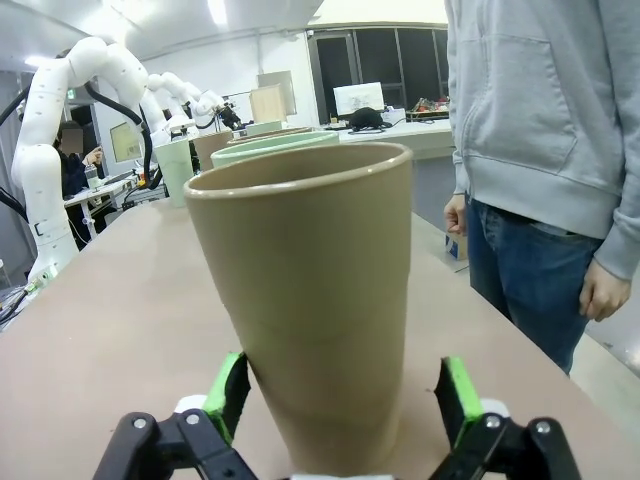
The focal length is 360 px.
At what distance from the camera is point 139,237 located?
0.666 metres

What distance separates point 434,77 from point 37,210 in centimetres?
713.8

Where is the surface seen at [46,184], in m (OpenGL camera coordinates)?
(-0.698, 0.166, -0.715)

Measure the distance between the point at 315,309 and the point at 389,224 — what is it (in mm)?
33

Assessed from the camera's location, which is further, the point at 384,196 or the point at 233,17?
the point at 233,17

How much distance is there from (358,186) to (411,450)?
6.50 inches

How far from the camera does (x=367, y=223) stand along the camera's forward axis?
3.80 inches

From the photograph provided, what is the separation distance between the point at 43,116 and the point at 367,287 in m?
1.024

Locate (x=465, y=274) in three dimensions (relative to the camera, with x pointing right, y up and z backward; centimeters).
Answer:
(89.7, -15.3, -210.3)

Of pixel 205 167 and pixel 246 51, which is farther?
pixel 246 51

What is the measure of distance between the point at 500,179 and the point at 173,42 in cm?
602.1

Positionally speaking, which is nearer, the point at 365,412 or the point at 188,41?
the point at 365,412

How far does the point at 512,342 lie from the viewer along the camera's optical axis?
9.78 inches

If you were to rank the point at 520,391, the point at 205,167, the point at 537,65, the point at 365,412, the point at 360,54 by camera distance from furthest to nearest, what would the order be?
the point at 360,54, the point at 205,167, the point at 537,65, the point at 520,391, the point at 365,412

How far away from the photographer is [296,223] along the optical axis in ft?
0.296

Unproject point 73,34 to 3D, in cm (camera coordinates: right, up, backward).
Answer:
(-275.3, 239.6, -278.4)

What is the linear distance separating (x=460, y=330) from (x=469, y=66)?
448 millimetres

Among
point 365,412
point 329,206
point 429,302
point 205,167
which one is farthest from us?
point 205,167

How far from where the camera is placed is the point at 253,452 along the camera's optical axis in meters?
0.195

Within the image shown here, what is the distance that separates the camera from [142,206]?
975mm

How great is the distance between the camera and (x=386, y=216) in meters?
0.100

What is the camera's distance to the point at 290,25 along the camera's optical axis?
539.5cm

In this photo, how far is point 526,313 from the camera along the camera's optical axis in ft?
1.773
